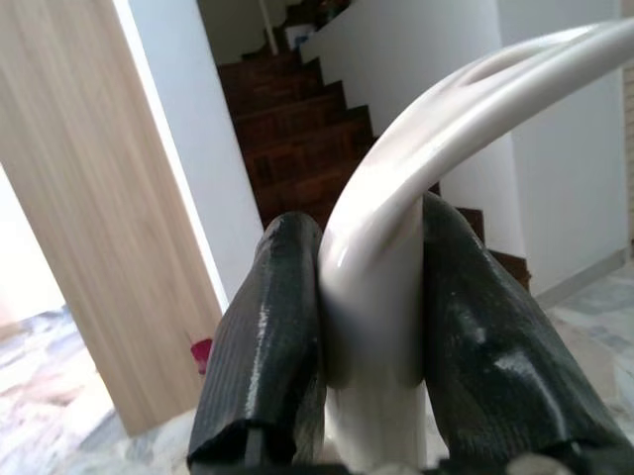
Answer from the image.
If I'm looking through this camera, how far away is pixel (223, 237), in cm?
Around 97.9cm
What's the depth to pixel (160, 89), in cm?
Around 90.2cm
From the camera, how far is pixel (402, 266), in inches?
Around 2.5in
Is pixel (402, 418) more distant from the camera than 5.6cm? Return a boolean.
True
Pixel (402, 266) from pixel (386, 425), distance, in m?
Around 0.038m
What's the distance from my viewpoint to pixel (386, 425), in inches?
Around 3.2in
